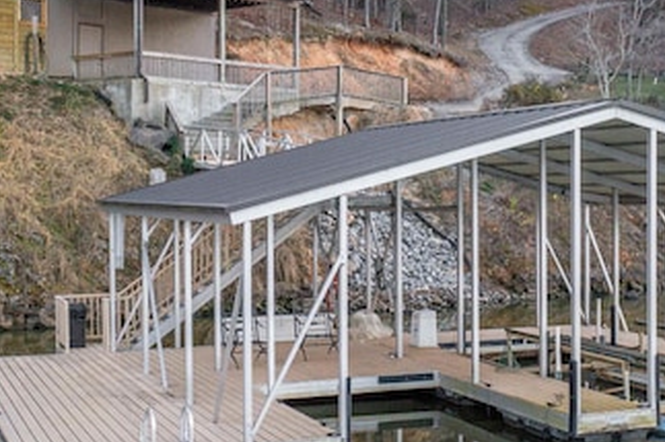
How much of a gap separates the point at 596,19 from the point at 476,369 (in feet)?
155

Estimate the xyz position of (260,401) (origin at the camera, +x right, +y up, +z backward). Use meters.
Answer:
(-0.92, -2.31, -13.32)

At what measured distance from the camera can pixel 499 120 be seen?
14148 millimetres

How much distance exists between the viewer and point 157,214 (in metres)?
13.2

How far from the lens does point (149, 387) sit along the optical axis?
14.0 m

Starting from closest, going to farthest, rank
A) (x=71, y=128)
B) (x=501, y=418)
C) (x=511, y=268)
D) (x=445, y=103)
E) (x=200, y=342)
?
1. (x=501, y=418)
2. (x=200, y=342)
3. (x=71, y=128)
4. (x=511, y=268)
5. (x=445, y=103)

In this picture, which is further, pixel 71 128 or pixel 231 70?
pixel 231 70

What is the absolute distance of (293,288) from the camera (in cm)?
2581

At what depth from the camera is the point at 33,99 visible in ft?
89.0

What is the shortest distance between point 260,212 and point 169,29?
2351cm

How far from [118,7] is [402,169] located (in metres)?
22.0

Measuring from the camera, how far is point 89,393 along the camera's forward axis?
1367 cm

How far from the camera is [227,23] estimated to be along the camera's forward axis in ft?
128

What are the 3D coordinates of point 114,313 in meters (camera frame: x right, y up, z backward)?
(-3.53, -1.50, -16.76)

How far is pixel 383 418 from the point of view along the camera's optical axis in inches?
596

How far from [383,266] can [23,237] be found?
961 cm

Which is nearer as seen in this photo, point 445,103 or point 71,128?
point 71,128

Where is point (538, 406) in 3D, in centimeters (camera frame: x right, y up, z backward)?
(264, -238, -1363)

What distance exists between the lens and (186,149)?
2720cm

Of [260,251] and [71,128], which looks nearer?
[260,251]

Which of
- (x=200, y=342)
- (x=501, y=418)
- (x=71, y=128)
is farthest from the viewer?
(x=71, y=128)

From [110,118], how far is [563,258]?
47.7 feet

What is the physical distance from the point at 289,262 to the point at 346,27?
59.1 ft
